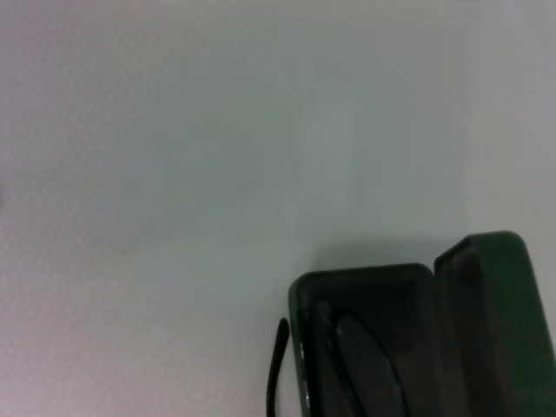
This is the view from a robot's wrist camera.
point (121,165) observed depth	8.5 inches
est. distance point (440,173) to point (274,287)	3.9 inches
lens-to-point (90,287) distance	7.9 inches
